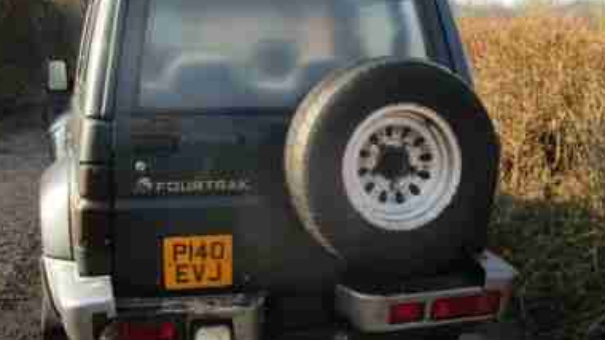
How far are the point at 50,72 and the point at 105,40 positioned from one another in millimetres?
2089

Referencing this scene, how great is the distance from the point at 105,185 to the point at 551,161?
4455mm

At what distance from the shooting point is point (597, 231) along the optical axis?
4.93m

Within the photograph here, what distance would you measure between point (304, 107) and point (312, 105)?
2.2 inches

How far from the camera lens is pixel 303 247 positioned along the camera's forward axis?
3.06 metres

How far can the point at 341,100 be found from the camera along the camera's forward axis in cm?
281

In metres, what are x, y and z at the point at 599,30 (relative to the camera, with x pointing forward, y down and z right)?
(7.03, -1.17, 2.49)

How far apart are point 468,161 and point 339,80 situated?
0.56m

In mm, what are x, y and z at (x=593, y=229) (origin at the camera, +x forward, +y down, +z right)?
(5006, 351, 1716)

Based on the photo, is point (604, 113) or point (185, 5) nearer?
point (185, 5)

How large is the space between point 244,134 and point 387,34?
0.78 meters

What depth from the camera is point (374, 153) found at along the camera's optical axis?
2926mm

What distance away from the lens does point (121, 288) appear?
2.94 meters

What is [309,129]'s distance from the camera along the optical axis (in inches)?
111

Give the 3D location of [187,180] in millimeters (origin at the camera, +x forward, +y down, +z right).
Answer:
(2935, 36, -408)

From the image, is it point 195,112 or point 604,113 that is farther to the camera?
point 604,113

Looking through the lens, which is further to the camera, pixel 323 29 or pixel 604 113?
pixel 604 113

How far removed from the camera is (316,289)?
10.2 feet

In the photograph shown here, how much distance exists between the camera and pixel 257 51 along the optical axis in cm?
316

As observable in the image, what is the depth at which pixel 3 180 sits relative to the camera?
310 inches

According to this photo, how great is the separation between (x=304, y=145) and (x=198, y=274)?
0.61 meters
